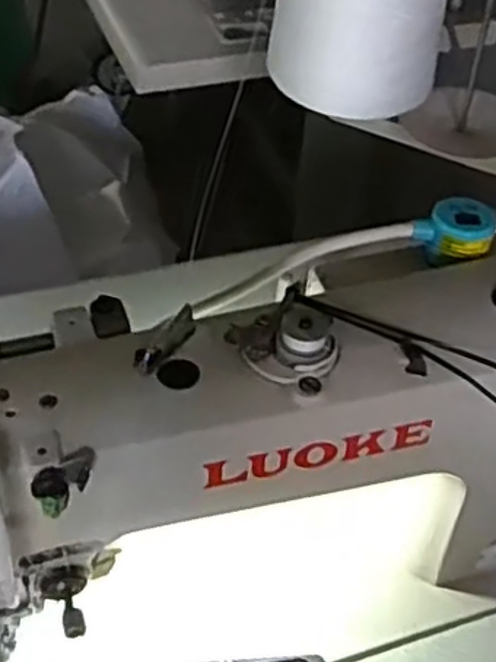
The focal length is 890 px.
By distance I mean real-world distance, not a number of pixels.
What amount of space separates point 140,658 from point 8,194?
841 millimetres

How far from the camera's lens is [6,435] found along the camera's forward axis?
1.362 ft

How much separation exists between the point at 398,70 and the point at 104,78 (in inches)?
38.46

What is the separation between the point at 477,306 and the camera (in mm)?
507

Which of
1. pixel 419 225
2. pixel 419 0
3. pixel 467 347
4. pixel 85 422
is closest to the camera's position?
pixel 85 422

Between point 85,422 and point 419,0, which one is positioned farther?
point 419,0

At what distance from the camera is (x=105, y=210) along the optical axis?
4.671 feet

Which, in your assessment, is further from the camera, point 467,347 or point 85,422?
point 467,347

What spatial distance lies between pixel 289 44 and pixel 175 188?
42.59 inches

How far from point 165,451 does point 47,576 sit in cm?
9.9

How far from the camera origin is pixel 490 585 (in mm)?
728

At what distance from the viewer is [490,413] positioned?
1.673ft

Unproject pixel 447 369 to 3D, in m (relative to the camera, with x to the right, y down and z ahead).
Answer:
(0.107, 0.021, 0.472)

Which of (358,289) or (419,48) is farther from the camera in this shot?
(419,48)

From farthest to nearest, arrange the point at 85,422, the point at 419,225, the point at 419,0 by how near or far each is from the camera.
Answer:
1. the point at 419,0
2. the point at 419,225
3. the point at 85,422

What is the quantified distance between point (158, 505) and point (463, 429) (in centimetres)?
18.5

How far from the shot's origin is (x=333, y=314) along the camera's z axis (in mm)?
480

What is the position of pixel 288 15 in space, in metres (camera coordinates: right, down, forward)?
(0.040, -0.305, 0.871)

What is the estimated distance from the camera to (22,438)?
41.5cm

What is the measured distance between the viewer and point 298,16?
861 mm

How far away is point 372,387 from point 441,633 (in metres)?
0.23

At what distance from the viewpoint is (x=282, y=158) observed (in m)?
1.77

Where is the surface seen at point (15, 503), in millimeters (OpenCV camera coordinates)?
(-109, 82, 420)
